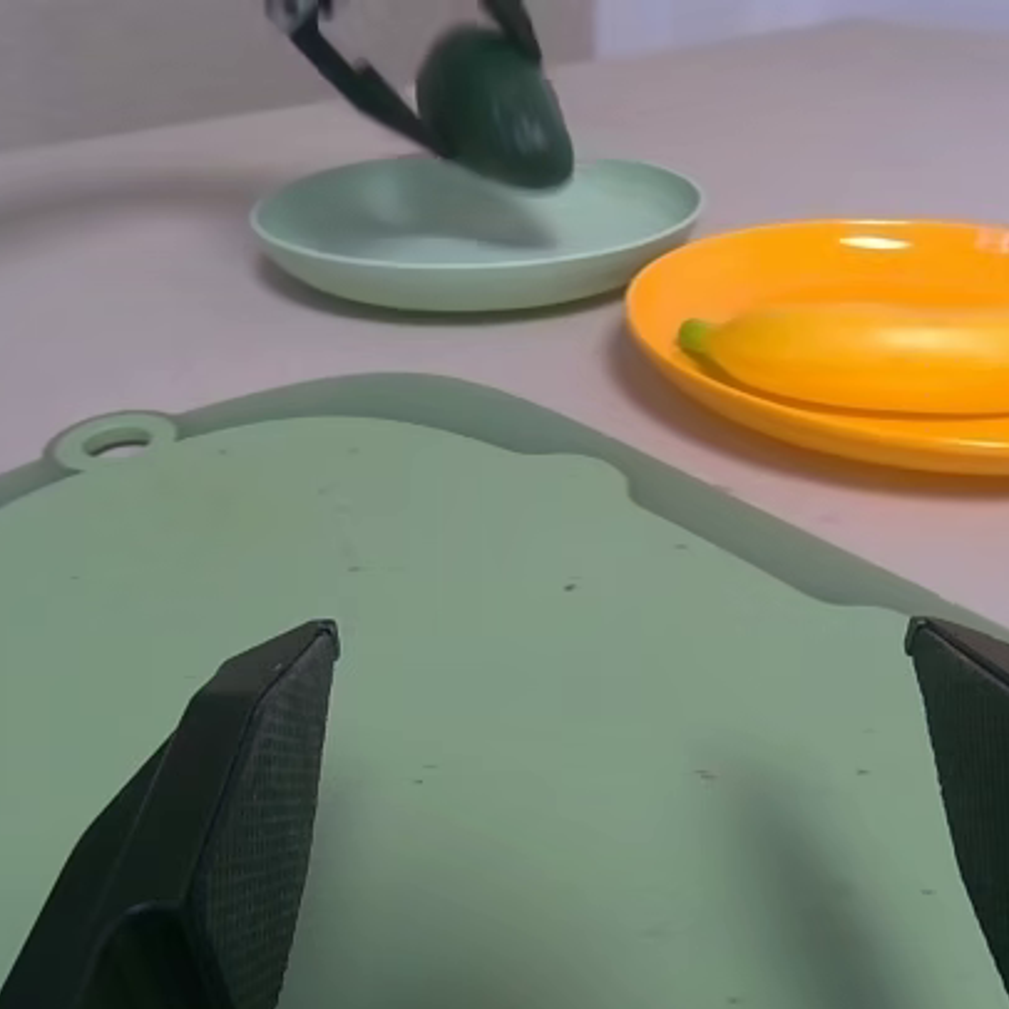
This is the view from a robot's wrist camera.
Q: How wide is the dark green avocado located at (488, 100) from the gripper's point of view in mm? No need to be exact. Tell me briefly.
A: Looks like 45 millimetres.
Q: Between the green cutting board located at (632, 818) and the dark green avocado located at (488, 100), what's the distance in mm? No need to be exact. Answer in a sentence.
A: My estimate is 282 millimetres.
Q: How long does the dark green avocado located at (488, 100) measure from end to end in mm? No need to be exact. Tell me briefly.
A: close to 66 millimetres
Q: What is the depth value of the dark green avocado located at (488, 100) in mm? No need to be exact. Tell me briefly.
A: Maybe 349 millimetres.
